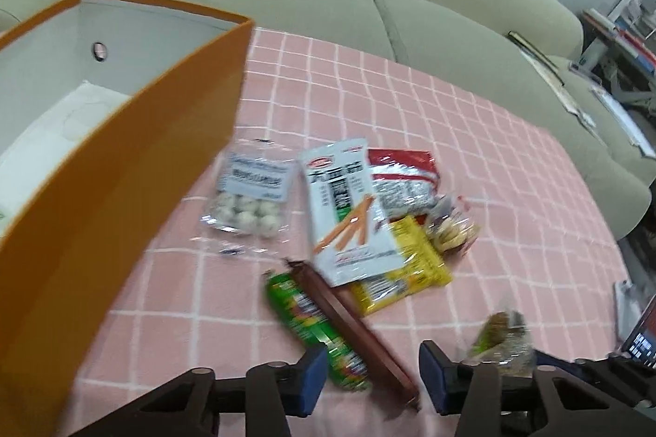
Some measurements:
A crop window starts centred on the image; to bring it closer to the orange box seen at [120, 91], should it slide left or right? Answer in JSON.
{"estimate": "left"}
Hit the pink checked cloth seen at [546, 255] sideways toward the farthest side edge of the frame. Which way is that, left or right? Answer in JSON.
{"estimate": "left"}
